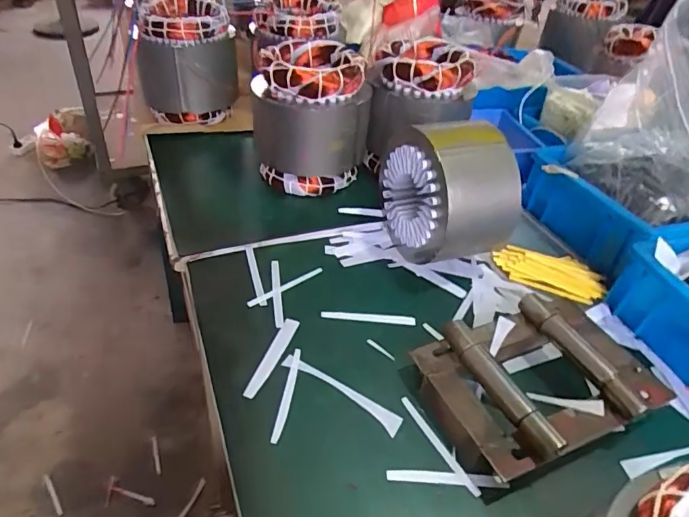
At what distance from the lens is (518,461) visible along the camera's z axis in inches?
15.20

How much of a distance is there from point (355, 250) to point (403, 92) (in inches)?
8.66

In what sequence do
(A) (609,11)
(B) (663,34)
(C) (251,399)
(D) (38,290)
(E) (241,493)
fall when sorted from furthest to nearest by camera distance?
(D) (38,290) → (A) (609,11) → (B) (663,34) → (C) (251,399) → (E) (241,493)

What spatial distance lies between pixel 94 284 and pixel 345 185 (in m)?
1.290

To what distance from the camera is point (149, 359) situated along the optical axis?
1.353 metres

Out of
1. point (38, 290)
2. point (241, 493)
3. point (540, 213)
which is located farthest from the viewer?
point (38, 290)

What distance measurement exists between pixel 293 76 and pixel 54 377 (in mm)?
1173

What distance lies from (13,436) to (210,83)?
1016 millimetres

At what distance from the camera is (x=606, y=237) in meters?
0.598

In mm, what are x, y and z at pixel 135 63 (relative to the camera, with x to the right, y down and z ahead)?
(-376, -351, 870)

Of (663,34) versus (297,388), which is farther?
(663,34)

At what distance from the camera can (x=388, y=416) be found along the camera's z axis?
0.433 metres

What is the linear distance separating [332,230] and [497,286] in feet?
0.670

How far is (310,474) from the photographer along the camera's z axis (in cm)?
39.6

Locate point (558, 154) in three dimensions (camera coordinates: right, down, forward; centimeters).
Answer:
(28.6, -14.0, 67.2)

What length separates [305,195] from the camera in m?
0.659

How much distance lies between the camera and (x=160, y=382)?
4.241 ft

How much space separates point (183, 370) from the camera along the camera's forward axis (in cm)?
133.1

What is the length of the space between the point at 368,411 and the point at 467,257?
252 mm

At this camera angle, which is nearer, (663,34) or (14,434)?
(663,34)

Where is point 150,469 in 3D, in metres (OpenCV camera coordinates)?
(-0.471, 0.510, 1.170)

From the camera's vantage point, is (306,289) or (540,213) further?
(540,213)

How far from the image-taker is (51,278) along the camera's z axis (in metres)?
1.662
